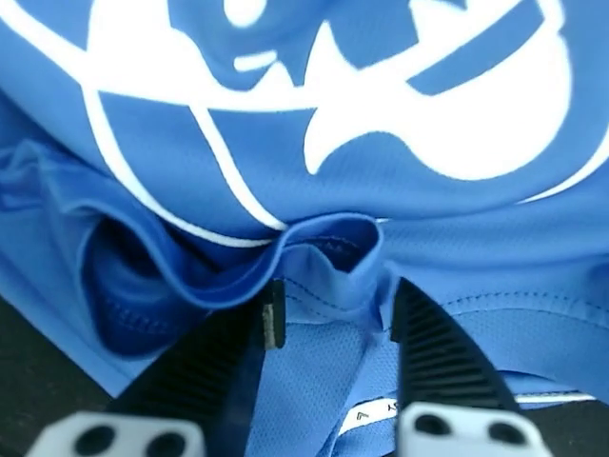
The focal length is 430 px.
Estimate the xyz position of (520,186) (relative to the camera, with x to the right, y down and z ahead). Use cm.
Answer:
(5.7, -1.0, 11.3)

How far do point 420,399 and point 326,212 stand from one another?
0.164 feet

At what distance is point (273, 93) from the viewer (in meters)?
0.10

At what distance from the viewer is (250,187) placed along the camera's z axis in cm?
11.0

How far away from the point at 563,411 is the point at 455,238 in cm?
10.3

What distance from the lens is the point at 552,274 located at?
0.13m

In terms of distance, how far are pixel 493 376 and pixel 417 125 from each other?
0.06m

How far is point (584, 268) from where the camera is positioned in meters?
0.13

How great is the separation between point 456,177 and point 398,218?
1.9 centimetres

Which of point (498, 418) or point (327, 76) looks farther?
point (327, 76)

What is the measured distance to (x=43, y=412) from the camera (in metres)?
0.18

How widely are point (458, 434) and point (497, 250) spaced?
0.07 m

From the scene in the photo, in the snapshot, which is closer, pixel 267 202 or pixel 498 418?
pixel 498 418

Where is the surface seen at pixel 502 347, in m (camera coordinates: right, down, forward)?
(0.064, 0.040, 0.139)

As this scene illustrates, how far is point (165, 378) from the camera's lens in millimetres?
91

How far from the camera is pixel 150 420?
7.7 centimetres

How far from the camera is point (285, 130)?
0.11 m

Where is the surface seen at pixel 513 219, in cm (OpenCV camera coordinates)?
(6.0, -0.1, 12.2)

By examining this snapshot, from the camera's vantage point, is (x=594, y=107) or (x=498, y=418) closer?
(x=498, y=418)

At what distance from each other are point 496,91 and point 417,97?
0.064 feet

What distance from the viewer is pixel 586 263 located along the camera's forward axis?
0.13 m
